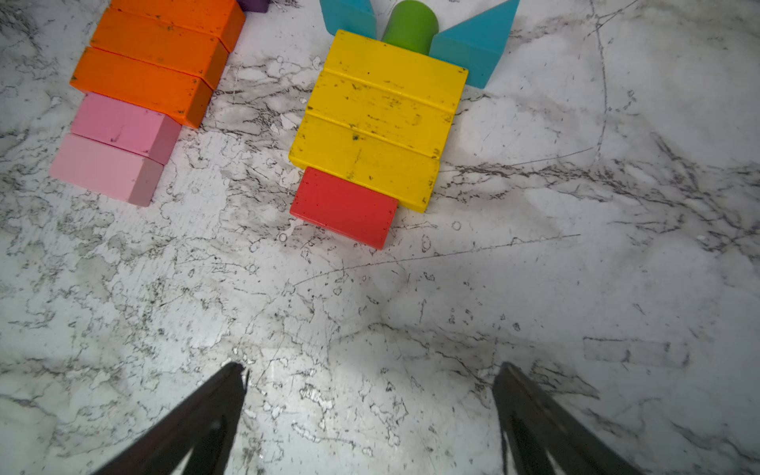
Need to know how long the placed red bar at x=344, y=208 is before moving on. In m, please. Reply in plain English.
I'd guess 0.060 meters.
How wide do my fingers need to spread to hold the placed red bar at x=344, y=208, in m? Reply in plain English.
0.030 meters or so.
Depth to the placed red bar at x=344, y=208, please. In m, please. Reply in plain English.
Approximately 0.161 meters.
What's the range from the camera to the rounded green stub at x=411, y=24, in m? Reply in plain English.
0.175 meters or so.
